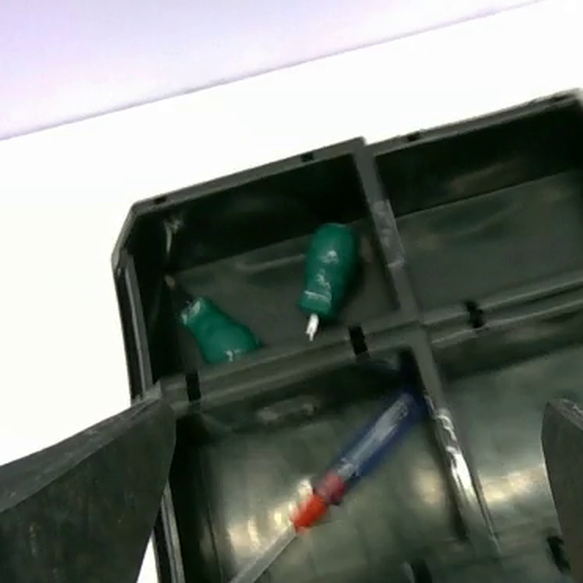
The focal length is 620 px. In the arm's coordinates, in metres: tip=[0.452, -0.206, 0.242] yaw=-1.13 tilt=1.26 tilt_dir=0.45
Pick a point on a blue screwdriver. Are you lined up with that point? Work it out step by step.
Blue screwdriver: at (365, 454)
Where the gripper would land if lowered vertically: (386, 514)
Offset right in the image ~ -0.011 m
Offset up in the image ~ 0.032 m
Image right, in the arm's axes = (cos(yaw), sin(yaw)) = (cos(-1.13), sin(-1.13)) = (0.427, -0.904)
Image up, in the arm's axes = (-sin(yaw), cos(yaw)) = (0.904, 0.427)
Move = offset right * image right + offset up * image up = -0.011 * (0.427, -0.904) + 0.032 * (0.904, 0.427) = (0.024, 0.024) m
Goal = tip + move = (0.452, -0.206) + (0.024, 0.024) = (0.476, -0.182) m
Distance to move = sqrt(0.024**2 + 0.024**2) = 0.034 m
Lined up (within 0.02 m)? 0.034 >= 0.02, so no
